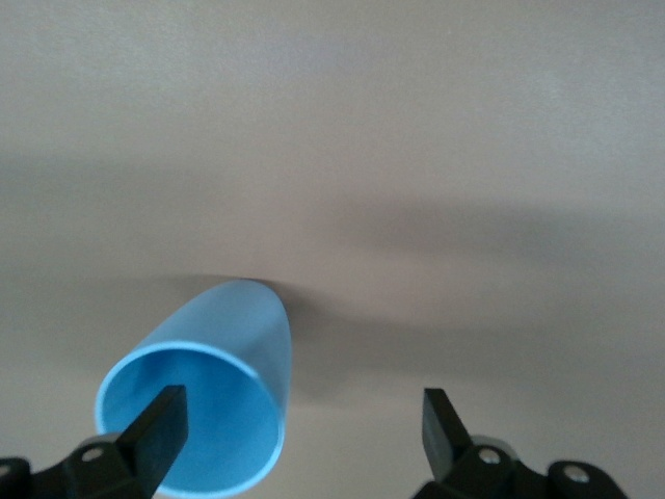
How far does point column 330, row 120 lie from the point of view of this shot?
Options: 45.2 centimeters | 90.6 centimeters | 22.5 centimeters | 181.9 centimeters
22.5 centimeters
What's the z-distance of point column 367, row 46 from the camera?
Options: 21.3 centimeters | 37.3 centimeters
21.3 centimeters
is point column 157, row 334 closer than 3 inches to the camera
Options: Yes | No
No
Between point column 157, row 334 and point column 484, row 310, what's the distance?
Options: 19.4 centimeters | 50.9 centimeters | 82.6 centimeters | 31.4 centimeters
19.4 centimeters
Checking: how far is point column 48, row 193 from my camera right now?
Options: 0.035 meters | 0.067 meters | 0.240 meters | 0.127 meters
0.240 meters
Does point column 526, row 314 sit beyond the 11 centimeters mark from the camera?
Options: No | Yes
Yes
